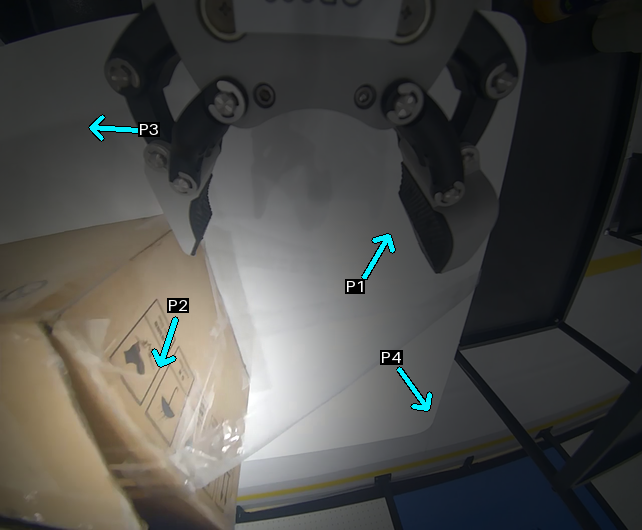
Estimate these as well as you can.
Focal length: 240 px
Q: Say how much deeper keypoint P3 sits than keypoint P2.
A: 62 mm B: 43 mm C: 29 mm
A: B
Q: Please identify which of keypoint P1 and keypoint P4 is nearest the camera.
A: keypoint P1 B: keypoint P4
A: A
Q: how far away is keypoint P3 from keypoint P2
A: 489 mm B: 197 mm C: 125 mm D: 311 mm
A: B
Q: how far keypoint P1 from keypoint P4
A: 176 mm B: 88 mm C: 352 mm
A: C
